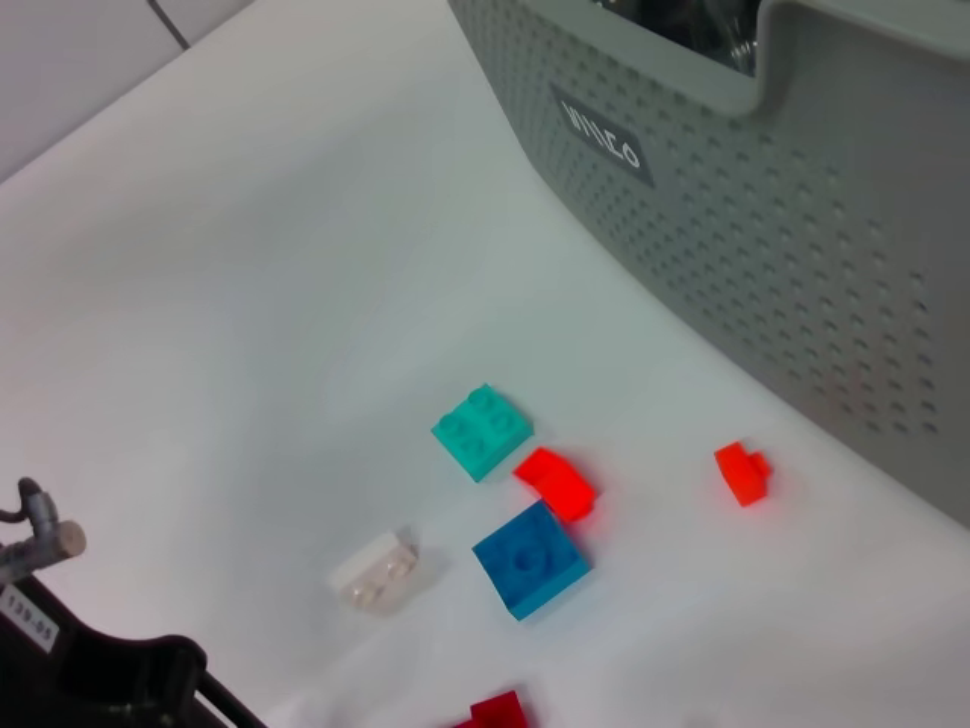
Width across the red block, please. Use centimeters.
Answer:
1.6 cm
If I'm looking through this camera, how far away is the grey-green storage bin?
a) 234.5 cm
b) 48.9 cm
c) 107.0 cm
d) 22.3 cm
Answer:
d) 22.3 cm
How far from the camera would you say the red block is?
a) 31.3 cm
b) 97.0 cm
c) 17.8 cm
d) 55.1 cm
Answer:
a) 31.3 cm
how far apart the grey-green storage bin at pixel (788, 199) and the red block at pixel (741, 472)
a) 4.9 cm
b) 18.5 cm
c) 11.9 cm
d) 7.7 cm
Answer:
c) 11.9 cm
